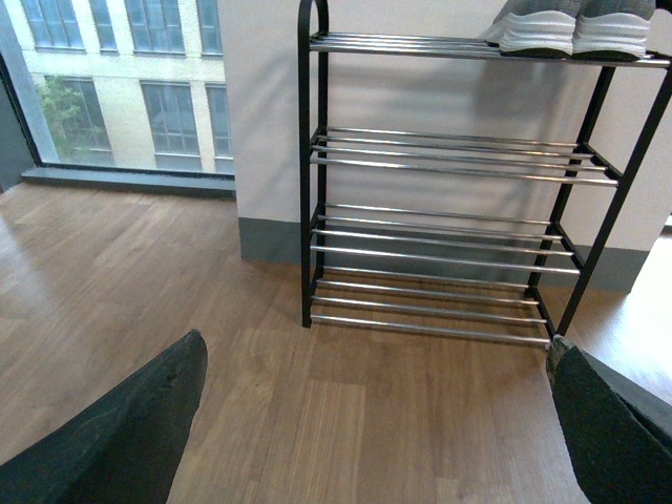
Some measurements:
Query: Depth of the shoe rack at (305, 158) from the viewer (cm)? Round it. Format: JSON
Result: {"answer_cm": 64}
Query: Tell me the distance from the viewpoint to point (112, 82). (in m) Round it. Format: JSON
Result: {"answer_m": 1.40}
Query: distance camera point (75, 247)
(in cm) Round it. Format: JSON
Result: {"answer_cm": 111}
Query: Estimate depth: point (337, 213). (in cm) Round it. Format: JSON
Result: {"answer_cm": 96}
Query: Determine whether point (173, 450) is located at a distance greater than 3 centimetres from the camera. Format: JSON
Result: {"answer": true}
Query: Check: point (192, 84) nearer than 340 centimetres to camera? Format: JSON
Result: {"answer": true}
